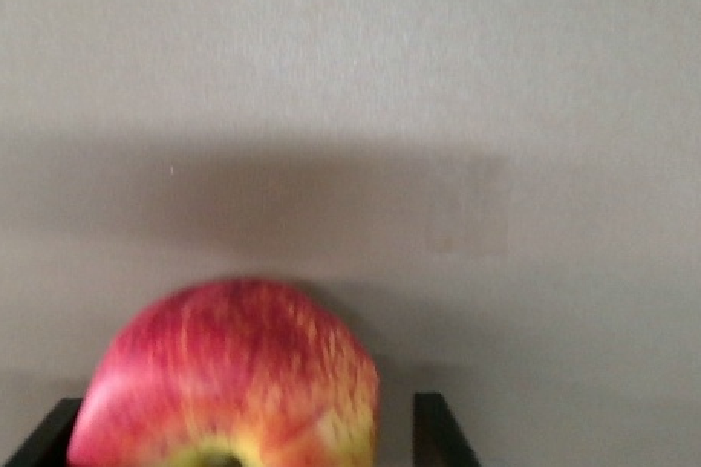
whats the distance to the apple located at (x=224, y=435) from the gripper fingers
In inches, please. Measured from the fingertips, the apple located at (x=224, y=435) is 2.1 inches away.
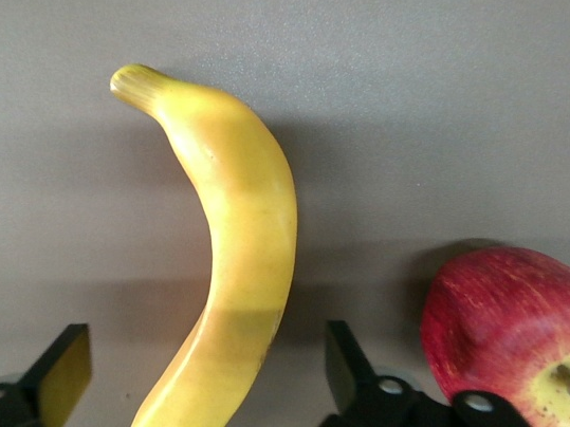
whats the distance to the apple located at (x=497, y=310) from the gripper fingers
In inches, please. Measured from the fingertips, the apple located at (x=497, y=310) is 4.1 inches away.
